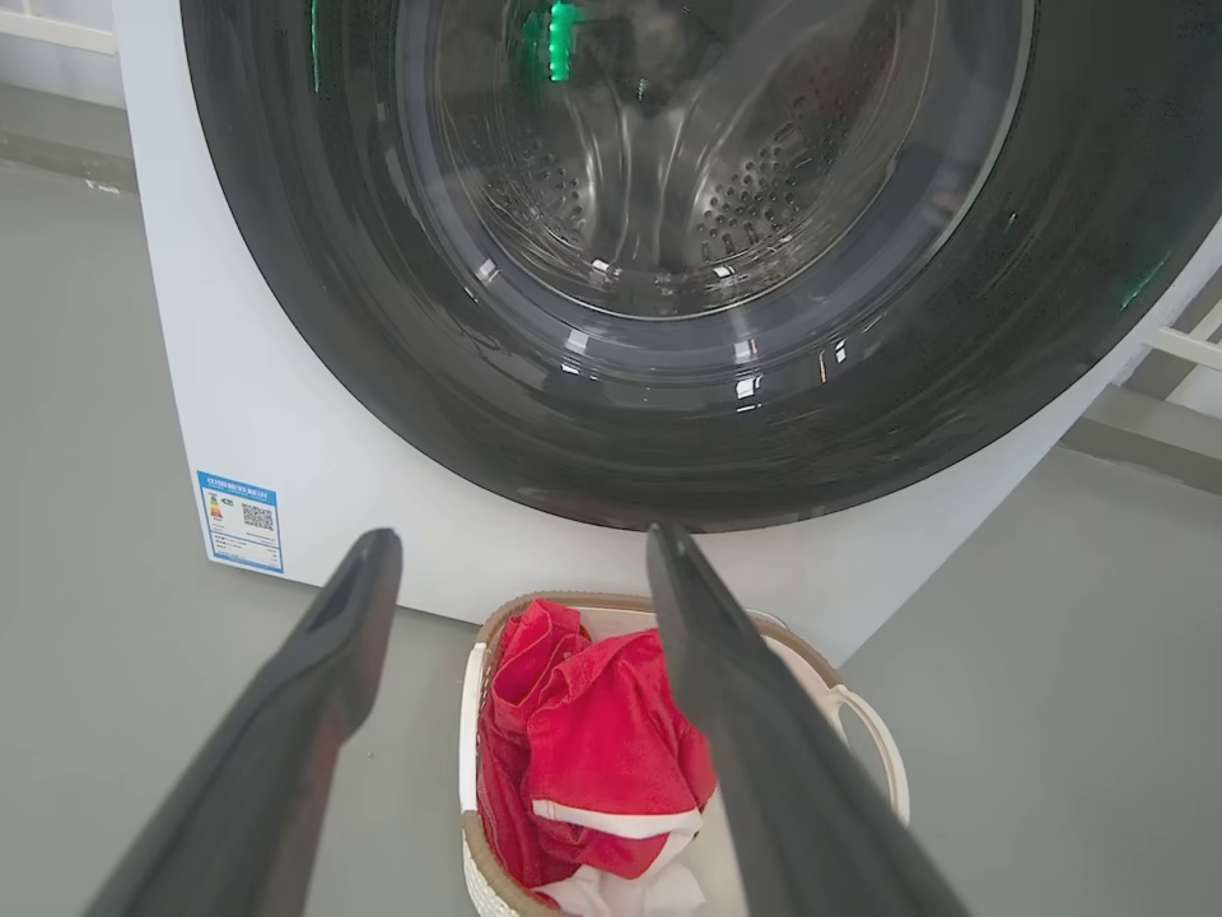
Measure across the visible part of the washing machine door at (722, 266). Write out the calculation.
Actual span ≈ 50.1 cm
Edges: (256, 266), (1185, 266)
Span in the image = 1185 − 256 = 929 px
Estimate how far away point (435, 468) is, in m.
0.50
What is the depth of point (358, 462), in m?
0.51
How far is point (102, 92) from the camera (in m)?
1.29
